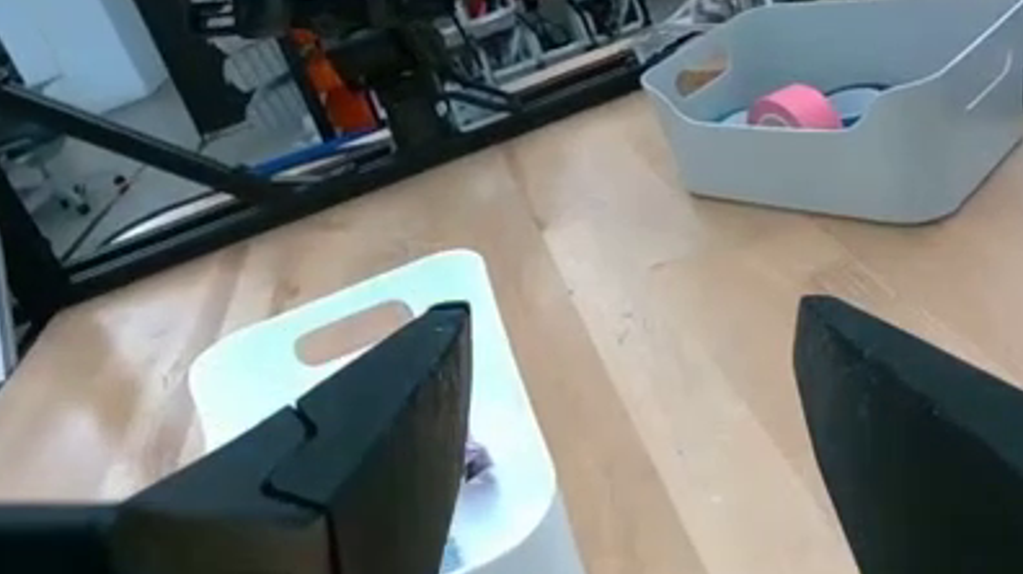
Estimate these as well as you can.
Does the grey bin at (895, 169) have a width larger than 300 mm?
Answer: no
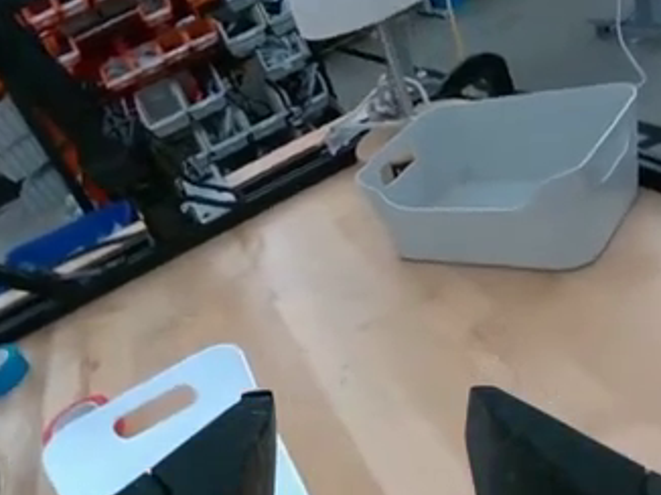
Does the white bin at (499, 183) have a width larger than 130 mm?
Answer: yes
